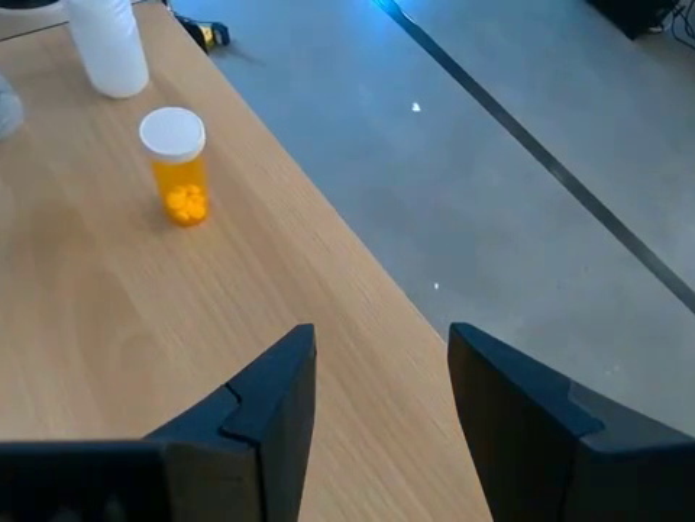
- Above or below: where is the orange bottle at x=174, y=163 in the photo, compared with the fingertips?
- Above.
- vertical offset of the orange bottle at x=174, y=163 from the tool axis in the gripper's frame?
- Up: 25 mm.
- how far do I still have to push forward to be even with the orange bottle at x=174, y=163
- Roughly 106 mm.
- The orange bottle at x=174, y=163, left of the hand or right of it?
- Left.
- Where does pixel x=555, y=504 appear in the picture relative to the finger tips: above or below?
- Below.
